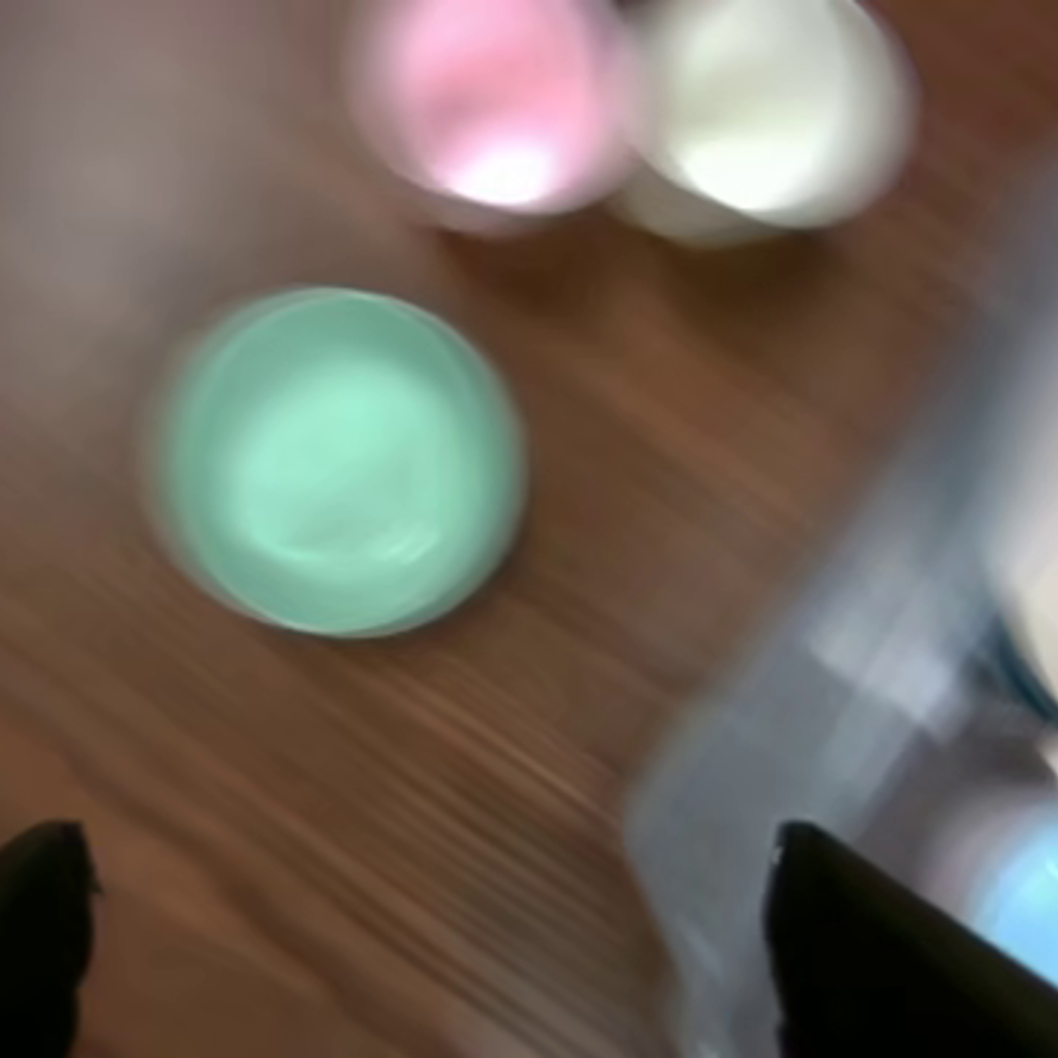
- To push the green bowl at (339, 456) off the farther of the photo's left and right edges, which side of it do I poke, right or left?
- left
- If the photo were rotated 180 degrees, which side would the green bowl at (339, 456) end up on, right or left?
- right
